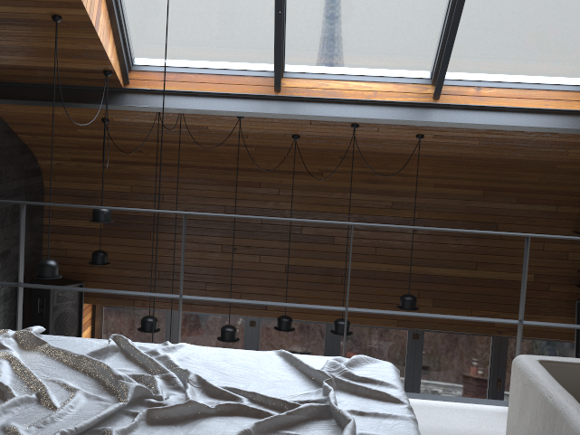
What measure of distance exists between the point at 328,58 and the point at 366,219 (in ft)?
9.02

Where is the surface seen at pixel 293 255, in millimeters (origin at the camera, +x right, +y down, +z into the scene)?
(36, 425, 9076)

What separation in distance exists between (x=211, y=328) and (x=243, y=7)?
181 inches

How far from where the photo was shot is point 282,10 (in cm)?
612

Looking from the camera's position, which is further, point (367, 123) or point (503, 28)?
point (367, 123)

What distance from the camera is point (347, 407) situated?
2.35 m

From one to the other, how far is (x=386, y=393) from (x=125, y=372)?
80 cm

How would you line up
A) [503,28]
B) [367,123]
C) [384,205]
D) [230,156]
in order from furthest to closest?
[384,205] → [230,156] → [367,123] → [503,28]

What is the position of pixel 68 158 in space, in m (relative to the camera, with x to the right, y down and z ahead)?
(-2.43, -0.64, 8.64)

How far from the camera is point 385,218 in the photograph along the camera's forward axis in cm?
901

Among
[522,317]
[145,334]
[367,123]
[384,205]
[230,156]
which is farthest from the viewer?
[145,334]

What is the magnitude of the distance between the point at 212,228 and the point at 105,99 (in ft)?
8.82

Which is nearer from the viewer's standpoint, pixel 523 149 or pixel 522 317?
pixel 522 317

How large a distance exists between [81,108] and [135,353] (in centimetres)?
503

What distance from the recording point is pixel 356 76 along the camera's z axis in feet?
22.2

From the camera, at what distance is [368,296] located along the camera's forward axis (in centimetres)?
911

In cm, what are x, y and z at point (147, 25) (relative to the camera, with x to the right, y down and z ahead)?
(-116, -157, 646)

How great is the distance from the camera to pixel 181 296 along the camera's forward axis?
4503 millimetres

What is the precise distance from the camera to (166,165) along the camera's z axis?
340 inches

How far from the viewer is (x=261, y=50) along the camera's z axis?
663 cm

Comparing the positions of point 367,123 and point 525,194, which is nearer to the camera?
point 367,123

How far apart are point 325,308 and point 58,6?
2.82 metres

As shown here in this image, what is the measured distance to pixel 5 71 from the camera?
6524mm
